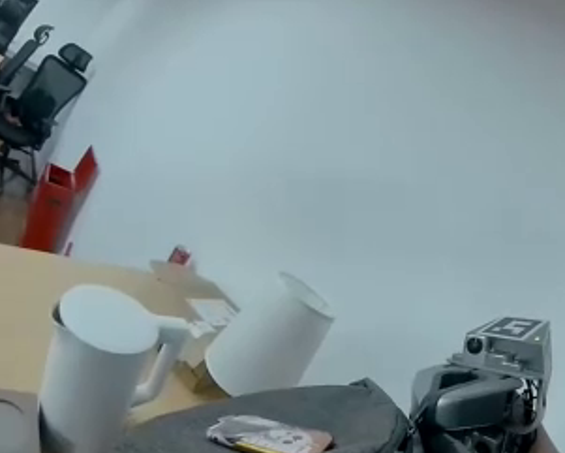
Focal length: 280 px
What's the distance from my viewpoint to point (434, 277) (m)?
0.61 m.
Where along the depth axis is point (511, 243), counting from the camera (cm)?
Around 54 cm.
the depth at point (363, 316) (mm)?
Estimated at 670 mm.
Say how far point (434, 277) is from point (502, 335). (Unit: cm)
Approximately 43 cm.
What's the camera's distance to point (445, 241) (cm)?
Maybe 63 cm.
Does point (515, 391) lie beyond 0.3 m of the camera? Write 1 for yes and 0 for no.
0
